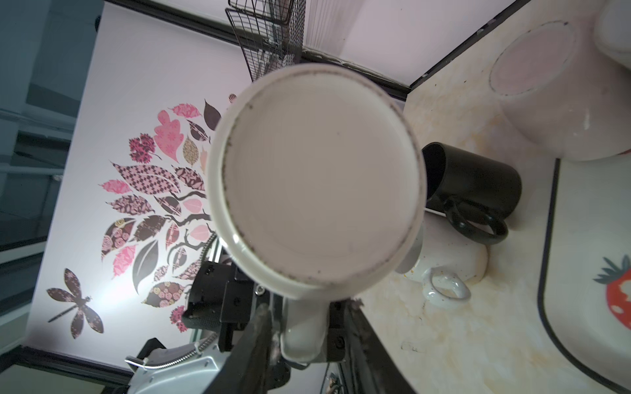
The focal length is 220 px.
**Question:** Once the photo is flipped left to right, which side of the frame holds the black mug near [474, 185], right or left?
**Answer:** left

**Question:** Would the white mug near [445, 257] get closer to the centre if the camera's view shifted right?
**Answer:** yes

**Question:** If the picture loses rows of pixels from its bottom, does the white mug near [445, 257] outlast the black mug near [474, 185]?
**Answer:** no

